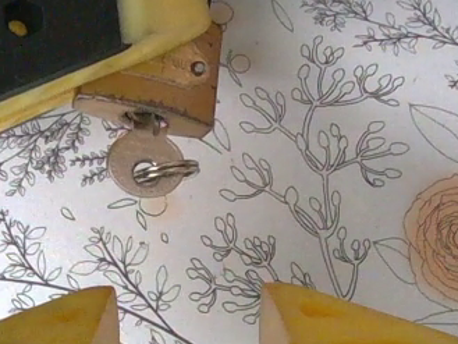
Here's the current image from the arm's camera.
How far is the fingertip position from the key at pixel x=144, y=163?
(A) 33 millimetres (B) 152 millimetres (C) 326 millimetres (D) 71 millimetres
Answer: A
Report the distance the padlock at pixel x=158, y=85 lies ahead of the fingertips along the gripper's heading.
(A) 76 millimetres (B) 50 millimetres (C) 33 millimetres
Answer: C
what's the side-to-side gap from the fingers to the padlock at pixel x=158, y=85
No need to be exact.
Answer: 6 millimetres to the left
